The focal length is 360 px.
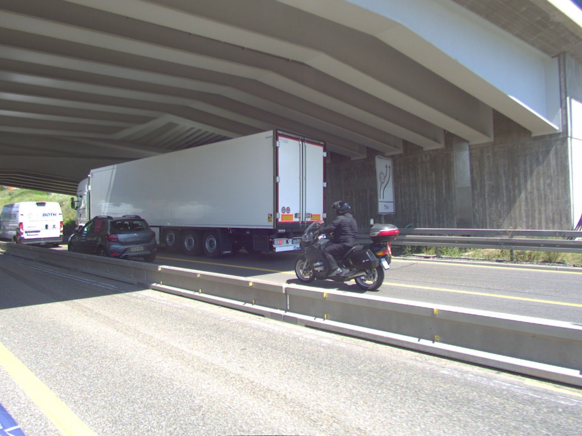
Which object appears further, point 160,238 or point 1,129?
point 1,129

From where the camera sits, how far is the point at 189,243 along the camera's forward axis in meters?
13.7

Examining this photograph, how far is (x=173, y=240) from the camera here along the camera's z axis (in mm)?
14110

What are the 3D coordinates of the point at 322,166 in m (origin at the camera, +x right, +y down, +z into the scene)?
(0.98, -1.56, 11.48)

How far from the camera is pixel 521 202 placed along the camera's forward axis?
1470 cm

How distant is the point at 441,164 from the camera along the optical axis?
16.5m

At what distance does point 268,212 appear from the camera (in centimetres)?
1077

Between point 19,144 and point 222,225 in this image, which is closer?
point 222,225

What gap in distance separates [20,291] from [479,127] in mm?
16621

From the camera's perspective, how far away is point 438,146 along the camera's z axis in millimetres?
16483

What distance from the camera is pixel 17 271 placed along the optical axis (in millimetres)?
10552

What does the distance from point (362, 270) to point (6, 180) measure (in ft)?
124

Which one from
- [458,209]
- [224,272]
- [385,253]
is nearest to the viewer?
[385,253]

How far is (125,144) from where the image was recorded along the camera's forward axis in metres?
26.7

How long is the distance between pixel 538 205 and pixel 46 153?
33.1 metres

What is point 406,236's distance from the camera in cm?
644

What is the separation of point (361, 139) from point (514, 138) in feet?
19.3

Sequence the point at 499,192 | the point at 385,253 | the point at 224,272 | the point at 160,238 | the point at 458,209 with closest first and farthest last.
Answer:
1. the point at 385,253
2. the point at 224,272
3. the point at 160,238
4. the point at 499,192
5. the point at 458,209

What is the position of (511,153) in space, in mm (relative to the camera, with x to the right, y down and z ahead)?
(8696, -2479, 14874)

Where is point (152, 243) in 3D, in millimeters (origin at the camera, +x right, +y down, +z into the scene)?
(-4350, 777, 11122)

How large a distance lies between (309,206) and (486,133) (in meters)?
9.16

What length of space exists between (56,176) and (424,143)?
97.4 ft
